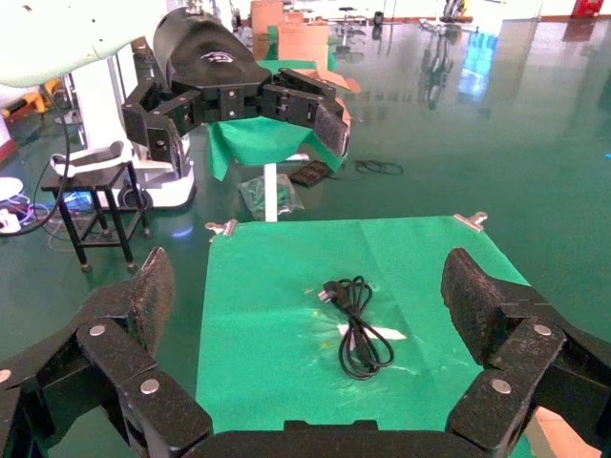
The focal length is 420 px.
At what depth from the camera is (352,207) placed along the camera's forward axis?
2303 mm

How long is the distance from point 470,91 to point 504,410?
14.610 feet

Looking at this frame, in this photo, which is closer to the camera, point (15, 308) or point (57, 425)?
point (57, 425)

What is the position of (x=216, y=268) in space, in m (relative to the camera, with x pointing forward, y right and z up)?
(0.779, -0.170, -0.075)

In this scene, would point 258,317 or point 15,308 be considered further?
point 15,308

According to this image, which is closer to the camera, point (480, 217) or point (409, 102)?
point (480, 217)

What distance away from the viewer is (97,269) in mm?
1864

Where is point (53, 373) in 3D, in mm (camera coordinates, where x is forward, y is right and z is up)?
(88, -56, -32)

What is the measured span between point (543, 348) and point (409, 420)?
50.3 centimetres

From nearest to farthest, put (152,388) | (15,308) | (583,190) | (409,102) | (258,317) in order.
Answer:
1. (152,388)
2. (258,317)
3. (15,308)
4. (583,190)
5. (409,102)

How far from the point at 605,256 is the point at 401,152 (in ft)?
4.414

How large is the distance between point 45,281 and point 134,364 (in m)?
2.045

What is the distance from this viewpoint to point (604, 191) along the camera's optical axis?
2.503m

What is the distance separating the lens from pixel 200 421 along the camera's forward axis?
0.072 m

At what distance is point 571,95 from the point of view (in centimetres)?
396.3

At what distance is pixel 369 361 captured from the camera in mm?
611

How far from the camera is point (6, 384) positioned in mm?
80

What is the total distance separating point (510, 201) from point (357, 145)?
1087mm

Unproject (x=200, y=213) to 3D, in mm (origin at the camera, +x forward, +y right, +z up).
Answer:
(2284, -584, 87)

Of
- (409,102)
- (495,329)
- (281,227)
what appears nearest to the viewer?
(495,329)

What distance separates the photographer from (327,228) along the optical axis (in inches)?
35.55

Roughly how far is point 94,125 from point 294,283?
1.837 metres

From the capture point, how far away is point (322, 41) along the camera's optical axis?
3520mm
